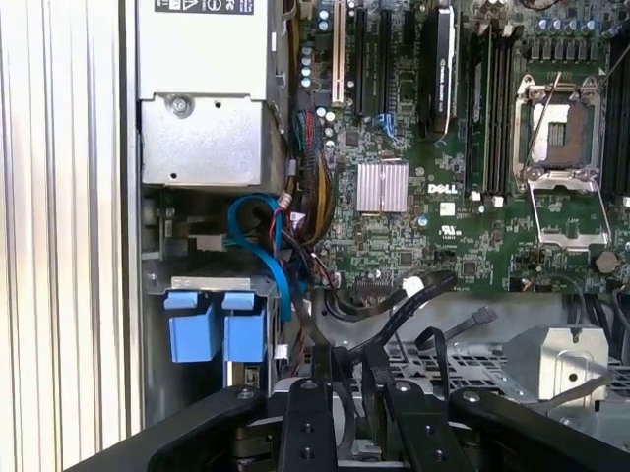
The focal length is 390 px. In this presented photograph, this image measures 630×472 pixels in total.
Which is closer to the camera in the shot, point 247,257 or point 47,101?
point 47,101

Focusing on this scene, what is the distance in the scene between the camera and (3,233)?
19.5 centimetres

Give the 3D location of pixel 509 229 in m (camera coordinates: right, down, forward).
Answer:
(0.174, -0.010, 0.349)

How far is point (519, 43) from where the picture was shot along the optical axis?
1.088 feet

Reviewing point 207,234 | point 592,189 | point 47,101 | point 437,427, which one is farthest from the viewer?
point 592,189

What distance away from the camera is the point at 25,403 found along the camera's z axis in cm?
20.5

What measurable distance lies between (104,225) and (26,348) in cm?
7.8

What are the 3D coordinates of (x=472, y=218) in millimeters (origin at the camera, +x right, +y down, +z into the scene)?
(141, -20, 347)

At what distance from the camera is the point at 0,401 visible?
20.5 centimetres

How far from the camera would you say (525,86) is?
0.336 metres

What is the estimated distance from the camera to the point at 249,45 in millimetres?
196

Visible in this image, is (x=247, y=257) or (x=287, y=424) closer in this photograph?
(x=287, y=424)

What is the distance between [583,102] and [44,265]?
0.420 meters

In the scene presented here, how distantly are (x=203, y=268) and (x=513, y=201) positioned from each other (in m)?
0.272

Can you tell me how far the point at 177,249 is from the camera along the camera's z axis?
0.229 metres

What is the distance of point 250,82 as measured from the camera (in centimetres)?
19.7

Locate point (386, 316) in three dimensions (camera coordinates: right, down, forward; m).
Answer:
(0.066, 0.070, 0.362)

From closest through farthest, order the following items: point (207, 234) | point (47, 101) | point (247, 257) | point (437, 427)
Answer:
point (437, 427), point (47, 101), point (207, 234), point (247, 257)

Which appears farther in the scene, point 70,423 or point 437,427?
point 70,423

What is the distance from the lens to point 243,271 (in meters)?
0.240

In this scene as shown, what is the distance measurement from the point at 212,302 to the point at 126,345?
50mm

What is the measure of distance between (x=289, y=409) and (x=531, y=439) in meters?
0.055

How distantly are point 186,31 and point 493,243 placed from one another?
0.294 metres
